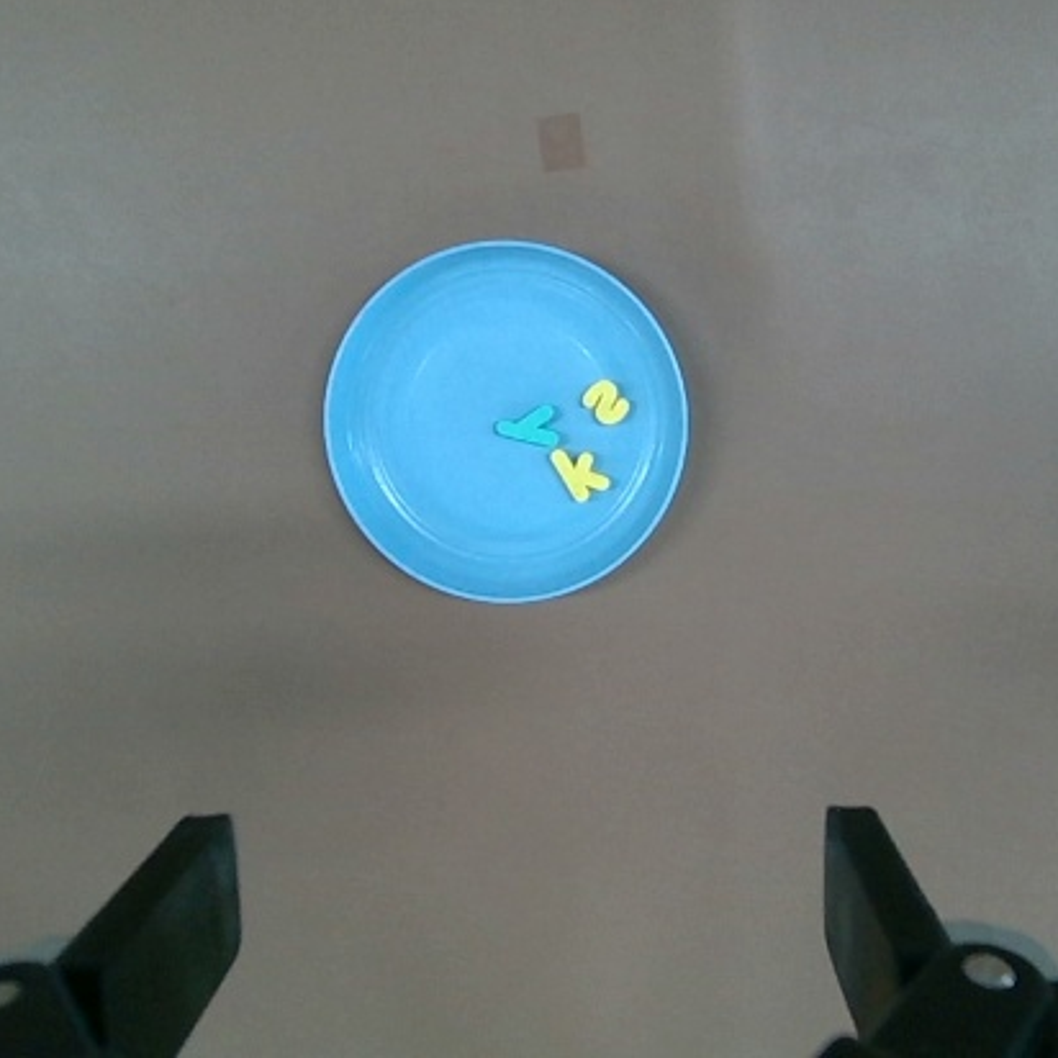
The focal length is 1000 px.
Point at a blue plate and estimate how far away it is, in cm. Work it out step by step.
Position in the image: (491, 332)
Edges: (324, 422), (686, 422)
Span in pixels = 686 − 324 = 362 px
Actual span ≈ 19.8 cm
Distance = focal length × actual span / span in pixels = 1000 × 19.8 / 362 = 54.7 cm
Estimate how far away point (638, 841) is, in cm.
59.7
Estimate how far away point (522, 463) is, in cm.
56.5
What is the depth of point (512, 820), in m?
0.59
